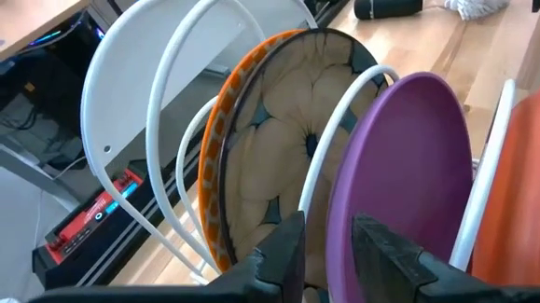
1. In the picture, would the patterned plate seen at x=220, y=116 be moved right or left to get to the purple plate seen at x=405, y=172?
right
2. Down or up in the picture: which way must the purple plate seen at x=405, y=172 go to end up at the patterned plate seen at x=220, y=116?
up
